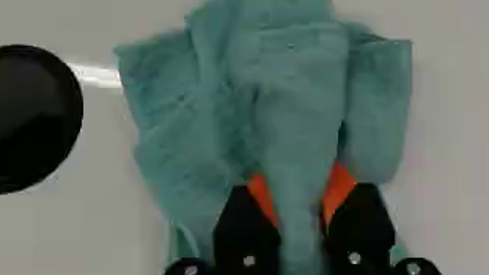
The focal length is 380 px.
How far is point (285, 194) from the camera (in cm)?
13.4
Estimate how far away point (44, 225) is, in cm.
21.3
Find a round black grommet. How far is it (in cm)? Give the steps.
Location: (8, 120)
Endpoints: (8, 46), (8, 192)
Span in the image = 192 - 46 = 146 px
Real span ≈ 9.0 cm
Distance = focal length × real span / span in the image = 380 × 9.0 / 146 = 23.4 cm
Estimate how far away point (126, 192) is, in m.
0.216
